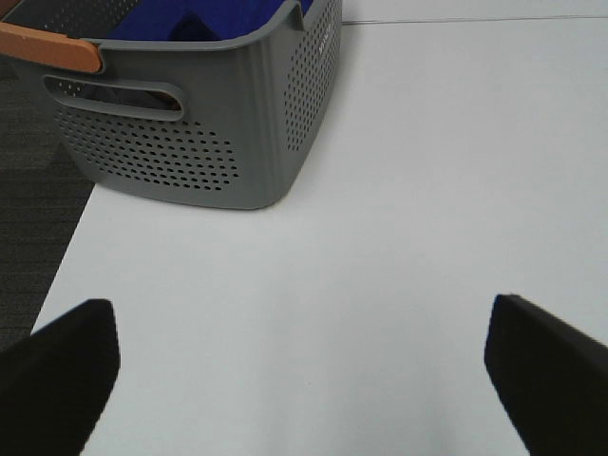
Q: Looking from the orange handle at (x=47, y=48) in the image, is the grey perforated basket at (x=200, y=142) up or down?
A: down
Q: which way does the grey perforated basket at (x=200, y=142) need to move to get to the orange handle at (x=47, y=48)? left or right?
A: left
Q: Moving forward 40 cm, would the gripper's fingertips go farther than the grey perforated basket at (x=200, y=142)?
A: yes
